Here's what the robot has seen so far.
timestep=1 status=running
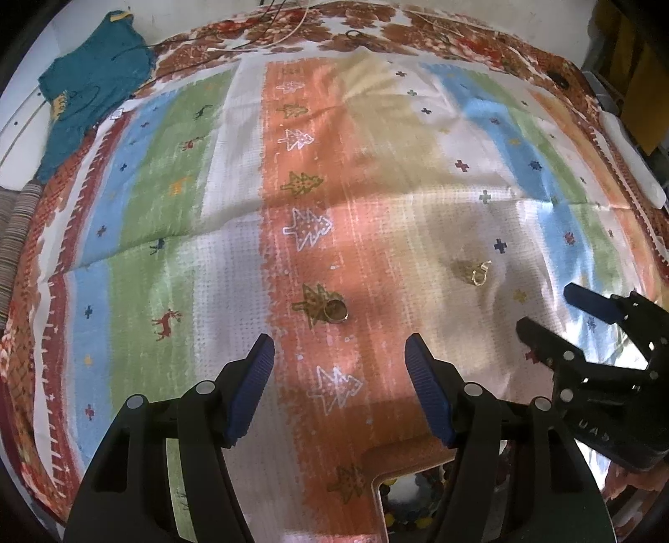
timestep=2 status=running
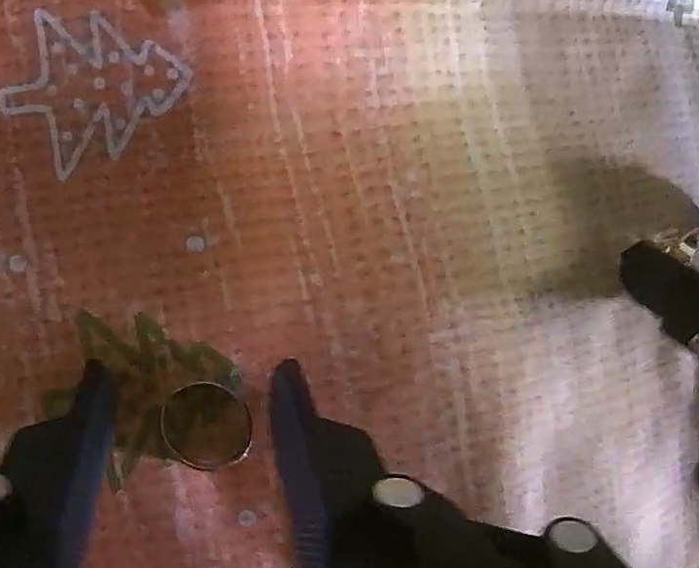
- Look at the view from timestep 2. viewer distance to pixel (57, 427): 9cm
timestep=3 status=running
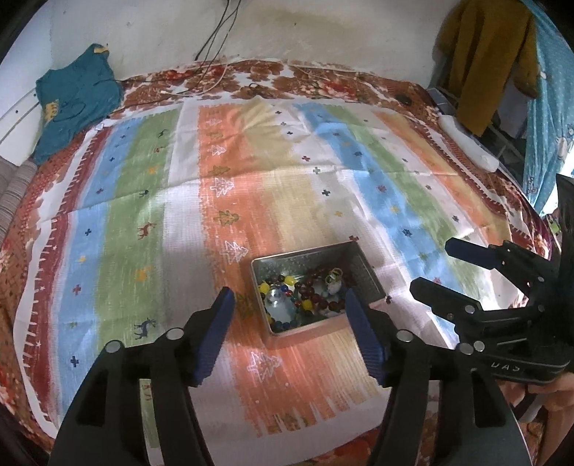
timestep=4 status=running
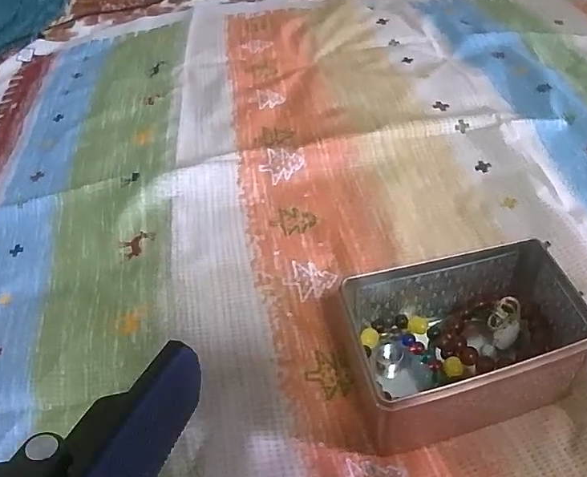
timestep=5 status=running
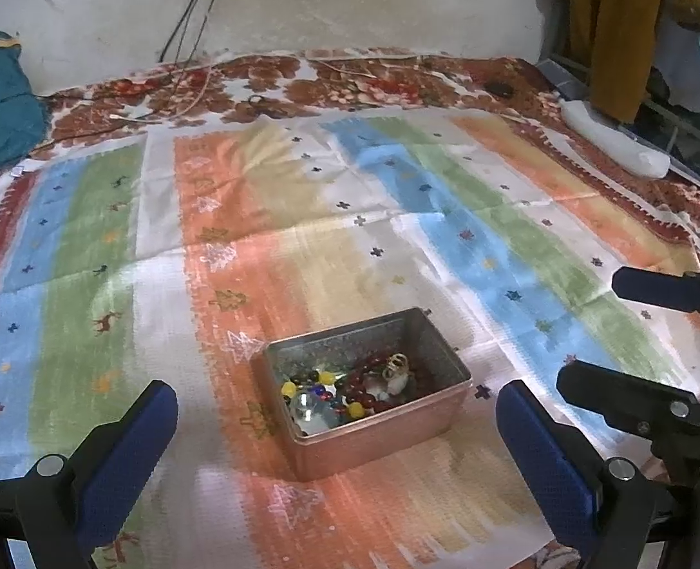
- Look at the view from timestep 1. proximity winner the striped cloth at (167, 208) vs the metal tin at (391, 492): the metal tin
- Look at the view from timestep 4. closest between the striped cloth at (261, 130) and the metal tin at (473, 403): the metal tin
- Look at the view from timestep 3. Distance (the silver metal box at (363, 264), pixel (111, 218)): 42cm
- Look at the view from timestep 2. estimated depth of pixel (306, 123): 13cm
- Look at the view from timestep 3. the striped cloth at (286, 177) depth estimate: 43cm
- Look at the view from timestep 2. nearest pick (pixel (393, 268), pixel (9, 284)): pixel (9, 284)
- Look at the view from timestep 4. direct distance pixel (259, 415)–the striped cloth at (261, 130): 32cm
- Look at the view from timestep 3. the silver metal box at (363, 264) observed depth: 27cm
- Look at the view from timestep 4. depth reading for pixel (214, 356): 33cm
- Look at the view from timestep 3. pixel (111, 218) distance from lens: 31cm
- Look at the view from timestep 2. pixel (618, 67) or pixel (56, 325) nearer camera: pixel (56, 325)
